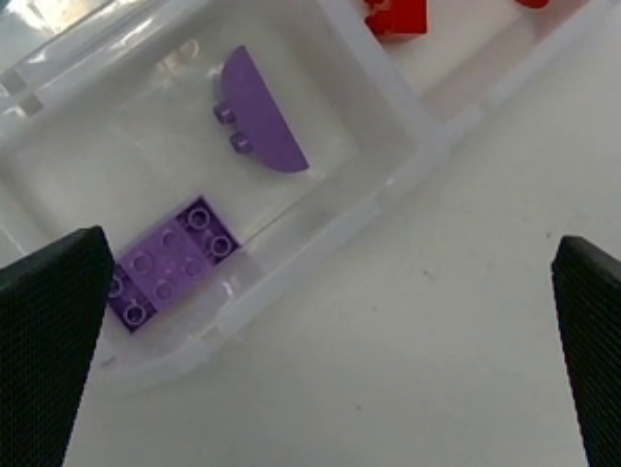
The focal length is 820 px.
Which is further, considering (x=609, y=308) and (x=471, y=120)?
(x=471, y=120)

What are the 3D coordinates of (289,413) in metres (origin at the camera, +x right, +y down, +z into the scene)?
(-0.010, 0.089, 0.421)

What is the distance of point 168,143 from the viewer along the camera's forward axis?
0.392 metres

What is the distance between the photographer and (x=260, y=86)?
36.6 centimetres

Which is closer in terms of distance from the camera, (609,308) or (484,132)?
(609,308)

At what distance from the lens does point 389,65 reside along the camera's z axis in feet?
1.121

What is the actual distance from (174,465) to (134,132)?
6.26 inches

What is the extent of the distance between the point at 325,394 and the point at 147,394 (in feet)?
0.289

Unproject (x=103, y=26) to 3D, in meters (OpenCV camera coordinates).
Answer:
(-0.078, -0.078, 0.307)

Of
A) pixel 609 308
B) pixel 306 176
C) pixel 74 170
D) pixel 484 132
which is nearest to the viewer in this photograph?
pixel 609 308

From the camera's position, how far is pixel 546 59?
36.5 centimetres

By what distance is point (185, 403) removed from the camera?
406 millimetres

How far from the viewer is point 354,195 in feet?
1.151

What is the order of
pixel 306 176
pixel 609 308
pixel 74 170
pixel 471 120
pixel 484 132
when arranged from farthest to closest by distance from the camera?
pixel 484 132, pixel 306 176, pixel 74 170, pixel 471 120, pixel 609 308

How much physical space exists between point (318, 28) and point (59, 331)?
0.796 ft

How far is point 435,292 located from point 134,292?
0.159 metres

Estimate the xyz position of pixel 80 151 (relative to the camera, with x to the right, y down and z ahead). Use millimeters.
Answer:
(-105, -38, 381)

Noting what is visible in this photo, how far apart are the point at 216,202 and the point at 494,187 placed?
0.506 ft

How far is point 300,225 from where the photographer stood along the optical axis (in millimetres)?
377

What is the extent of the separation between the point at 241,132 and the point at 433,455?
0.662 feet

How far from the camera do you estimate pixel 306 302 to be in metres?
0.420

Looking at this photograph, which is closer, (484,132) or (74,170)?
(74,170)

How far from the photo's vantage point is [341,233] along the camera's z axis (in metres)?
0.338
